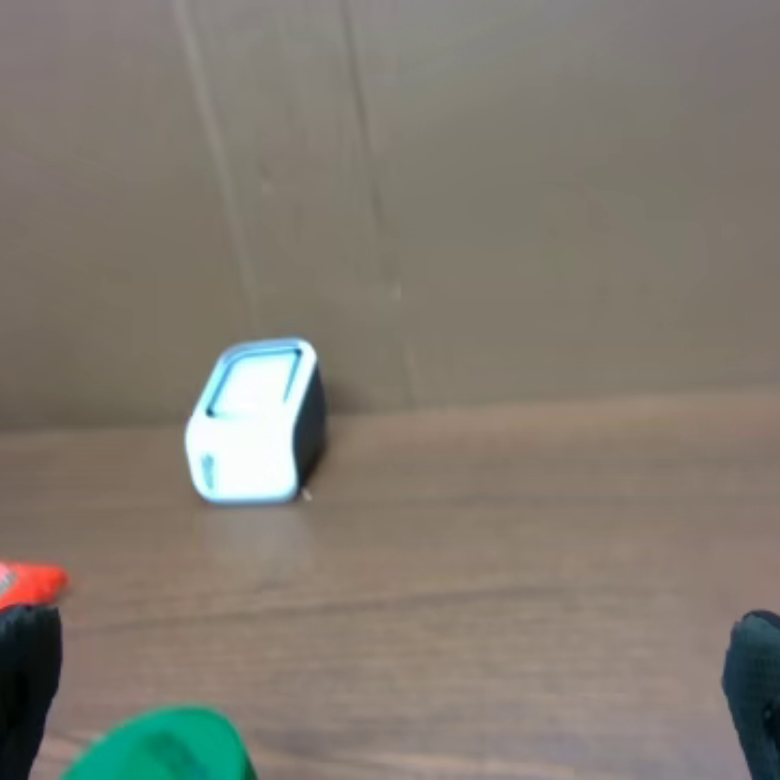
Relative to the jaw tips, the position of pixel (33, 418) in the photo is higher.
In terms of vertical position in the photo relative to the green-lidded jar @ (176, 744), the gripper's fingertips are further up.
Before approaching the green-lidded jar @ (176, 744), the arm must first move 2.9 inches left and 5.3 inches down.
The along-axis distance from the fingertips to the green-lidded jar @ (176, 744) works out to 3.6 inches.
